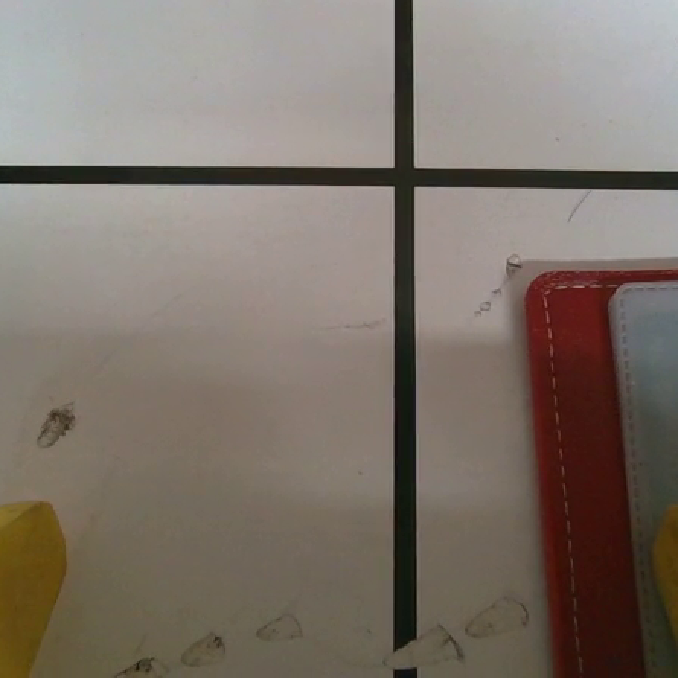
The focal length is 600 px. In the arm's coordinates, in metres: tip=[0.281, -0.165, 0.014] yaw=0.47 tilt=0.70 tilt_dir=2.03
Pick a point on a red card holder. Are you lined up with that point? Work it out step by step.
Red card holder: at (593, 613)
Spot straight below the gripper: (356, 528)
Gap right in the image: about 0.039 m
Gap up in the image: about -0.013 m
Image right, in the arm's axes = (cos(yaw), sin(yaw)) = (cos(0.47), sin(0.47)) = (0.892, 0.453)
Image up, in the arm's axes = (-sin(yaw), cos(yaw)) = (-0.453, 0.892)
Move = gap right * image right + gap up * image up = 0.039 * (0.892, 0.453) + (-0.013) * (-0.453, 0.892) = (0.041, 0.006) m
Goal = tip + move = (0.281, -0.165) + (0.041, 0.006) = (0.322, -0.159) m
Length of the move = sqrt(0.041^2 + 0.006^2) = 0.041 m
Lined up (within 0.02 m)? 0.041 >= 0.02, so no
